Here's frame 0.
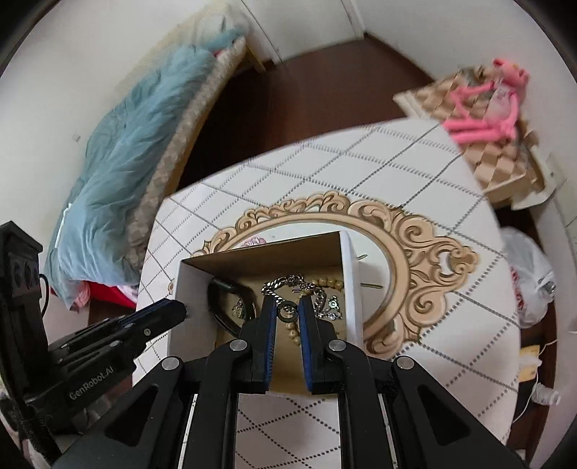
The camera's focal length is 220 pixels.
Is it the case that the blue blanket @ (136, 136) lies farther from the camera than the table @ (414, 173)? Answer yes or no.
Yes

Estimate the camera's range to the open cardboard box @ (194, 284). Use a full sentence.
The range from the camera to the open cardboard box @ (194, 284) is 9.2in.

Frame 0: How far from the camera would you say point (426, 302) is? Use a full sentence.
From where the picture was taken, point (426, 302) is about 6.6in away.

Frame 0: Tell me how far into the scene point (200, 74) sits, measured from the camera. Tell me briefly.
The distance from the camera to point (200, 74) is 29.3in.

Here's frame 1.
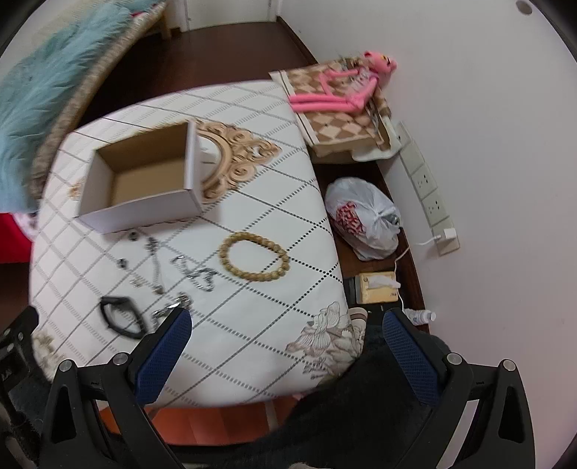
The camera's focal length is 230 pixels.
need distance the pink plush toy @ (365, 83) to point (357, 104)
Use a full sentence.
Measured point to point, the pink plush toy @ (365, 83) and point (357, 104) are 4.5in apart.

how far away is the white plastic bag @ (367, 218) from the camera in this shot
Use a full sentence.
The image puts the white plastic bag @ (367, 218) at a depth of 24.4in.

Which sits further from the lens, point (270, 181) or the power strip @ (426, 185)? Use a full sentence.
Ranking the power strip @ (426, 185) and point (270, 181) by depth, the farther comes out as the power strip @ (426, 185).

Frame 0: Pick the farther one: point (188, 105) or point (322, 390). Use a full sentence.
Between point (188, 105) and point (322, 390), the more distant from the lens is point (188, 105).

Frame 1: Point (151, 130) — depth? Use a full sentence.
From where the picture was taken, point (151, 130) is about 10.3in away.

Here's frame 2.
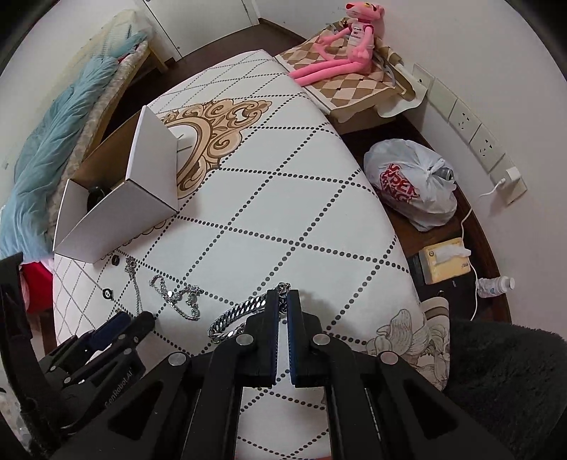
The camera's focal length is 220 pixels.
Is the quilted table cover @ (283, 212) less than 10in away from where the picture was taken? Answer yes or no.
Yes

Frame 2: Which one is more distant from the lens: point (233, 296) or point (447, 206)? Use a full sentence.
When point (233, 296) and point (447, 206) are compared by camera distance, the farther is point (447, 206).

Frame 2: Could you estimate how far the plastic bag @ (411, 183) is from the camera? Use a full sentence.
The distance between the lens and the plastic bag @ (411, 183) is 15.9in.

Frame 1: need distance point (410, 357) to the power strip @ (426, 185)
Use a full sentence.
Taking depth into account, point (410, 357) and the power strip @ (426, 185) are 25.6in apart.

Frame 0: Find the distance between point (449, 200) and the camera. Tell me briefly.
The distance between the lens and point (449, 200) is 7.5in.

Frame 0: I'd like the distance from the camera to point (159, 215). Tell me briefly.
Point (159, 215) sits 16.7in from the camera.

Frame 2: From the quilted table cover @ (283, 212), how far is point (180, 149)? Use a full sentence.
The segment joining the quilted table cover @ (283, 212) and point (180, 149) has a length of 6.5in.

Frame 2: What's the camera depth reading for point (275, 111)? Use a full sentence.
Relative to the camera, point (275, 111) sits at a depth of 8.2in.

